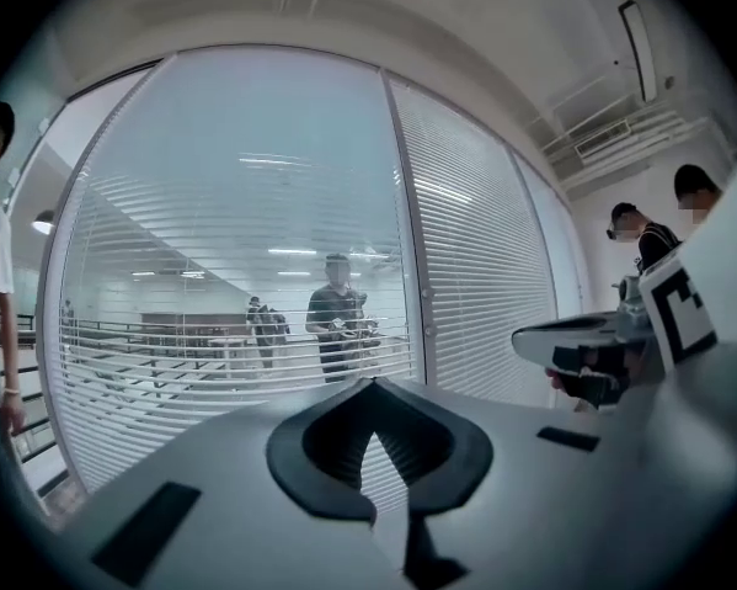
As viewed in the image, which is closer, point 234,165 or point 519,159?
point 234,165

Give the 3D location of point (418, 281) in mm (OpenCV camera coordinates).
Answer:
(128, -34, 459)

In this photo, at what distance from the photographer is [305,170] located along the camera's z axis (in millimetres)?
397

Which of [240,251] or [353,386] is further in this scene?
[240,251]

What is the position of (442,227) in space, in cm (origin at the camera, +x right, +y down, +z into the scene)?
(23.0, -21.1, 53.5)

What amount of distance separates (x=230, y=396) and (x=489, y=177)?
1237 mm

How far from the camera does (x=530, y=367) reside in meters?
0.676

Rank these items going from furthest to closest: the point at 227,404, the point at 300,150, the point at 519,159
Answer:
the point at 519,159, the point at 300,150, the point at 227,404

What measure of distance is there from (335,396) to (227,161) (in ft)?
1.772

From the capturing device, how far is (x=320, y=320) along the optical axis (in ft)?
1.240

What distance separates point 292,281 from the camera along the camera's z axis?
1.199 ft

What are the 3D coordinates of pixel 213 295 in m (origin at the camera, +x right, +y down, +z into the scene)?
(-0.300, 0.001, 0.300)

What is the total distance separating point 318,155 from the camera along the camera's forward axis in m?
0.412

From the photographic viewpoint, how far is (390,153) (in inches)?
19.70

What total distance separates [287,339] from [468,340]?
1.656 feet

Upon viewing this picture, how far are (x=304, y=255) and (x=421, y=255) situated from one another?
0.290 metres

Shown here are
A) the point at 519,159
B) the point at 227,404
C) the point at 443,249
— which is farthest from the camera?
the point at 519,159

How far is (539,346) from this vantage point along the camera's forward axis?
0.413 feet

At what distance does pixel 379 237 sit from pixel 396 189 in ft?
0.565

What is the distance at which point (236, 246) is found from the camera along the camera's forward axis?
32.6cm

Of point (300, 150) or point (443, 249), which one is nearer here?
point (300, 150)

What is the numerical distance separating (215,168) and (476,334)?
0.858 meters

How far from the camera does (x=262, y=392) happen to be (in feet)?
1.028
